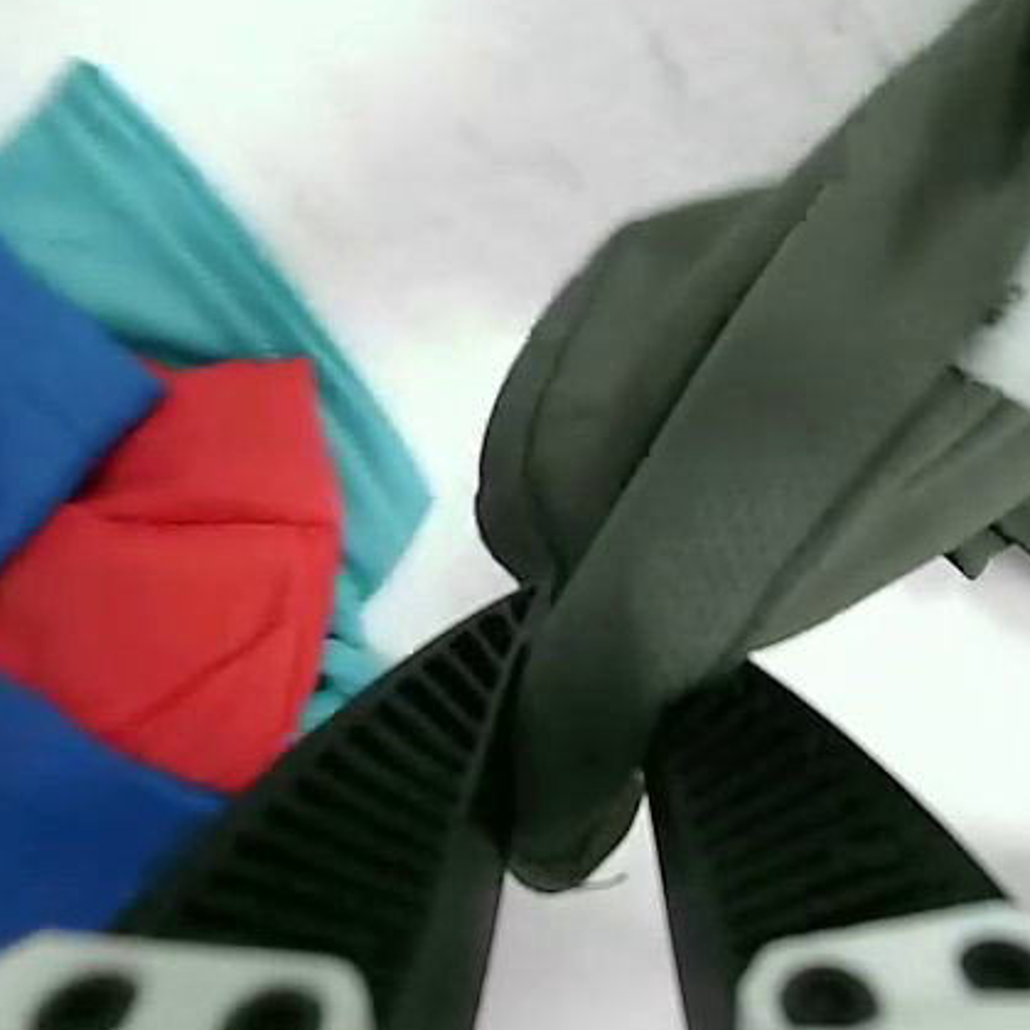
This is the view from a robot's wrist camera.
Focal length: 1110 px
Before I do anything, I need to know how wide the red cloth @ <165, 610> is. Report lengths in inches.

Close to 2.1 inches.

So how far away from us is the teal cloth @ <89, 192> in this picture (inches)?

Somewhere near 9.4 inches.

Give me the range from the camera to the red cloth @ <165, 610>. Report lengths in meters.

I'd say 0.220 meters.

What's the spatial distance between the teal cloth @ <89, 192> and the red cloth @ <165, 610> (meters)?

My estimate is 0.092 meters.

